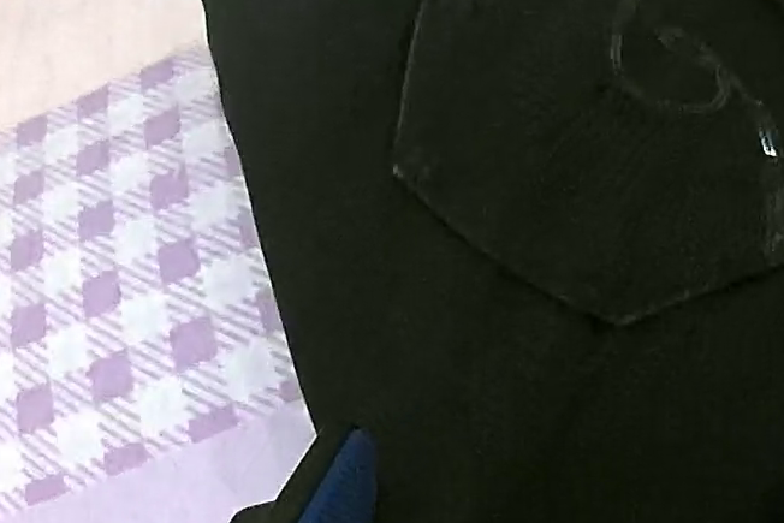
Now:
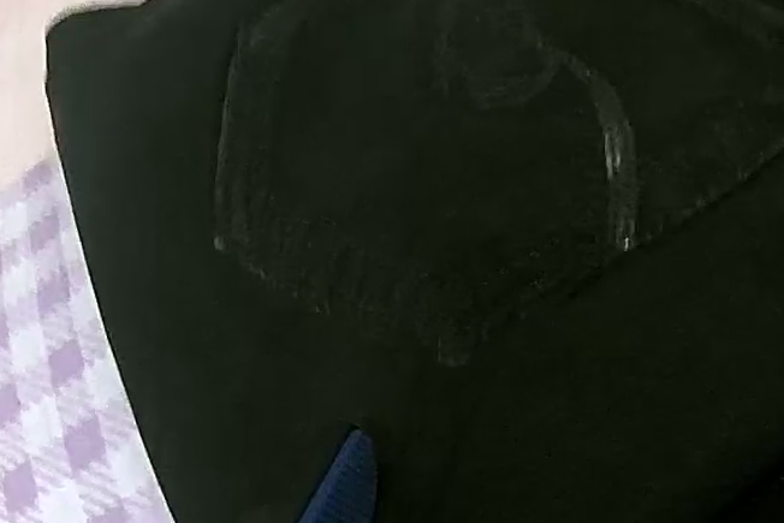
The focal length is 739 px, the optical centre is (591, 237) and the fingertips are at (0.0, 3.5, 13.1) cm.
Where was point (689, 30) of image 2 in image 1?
out of view
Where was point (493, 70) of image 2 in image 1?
[665, 73]
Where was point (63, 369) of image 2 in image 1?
[174, 266]
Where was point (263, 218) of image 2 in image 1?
[439, 158]
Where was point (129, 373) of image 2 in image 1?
[277, 275]
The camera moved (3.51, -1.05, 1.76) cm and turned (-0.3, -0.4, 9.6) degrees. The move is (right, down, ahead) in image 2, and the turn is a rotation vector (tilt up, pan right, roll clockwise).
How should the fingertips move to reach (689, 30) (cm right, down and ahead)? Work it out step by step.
Same point in image 1: out of view, so can't triangulate
Estimated depth ≈ 14.7 cm
Right of the camera ≈ 2.0 cm
Down from the camera ≈ -4.3 cm
From the fingertips = (right, down, depth) - fingertips = (2.0, -4.3, 14.7) - (0.0, 3.5, 13.1) = (2.0, -7.8, 1.6) cm
If I closed now, would that point be between the fingertips? no
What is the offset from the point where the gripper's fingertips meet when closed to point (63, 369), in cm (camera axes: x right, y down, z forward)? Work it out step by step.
Same point in image 1: (174, 266)
Lens distortion: too large to triangulate
Estimated depth ≈ 16.1 cm
Right of the camera ≈ -14.3 cm
Down from the camera ≈ 3.6 cm
From the fingertips = (right, down, depth) - fingertips = (-14.3, 3.6, 16.1) - (0.0, 3.5, 13.1) = (-14.3, 0.1, 3.0) cm
If I closed now, would that point be between the fingertips? no
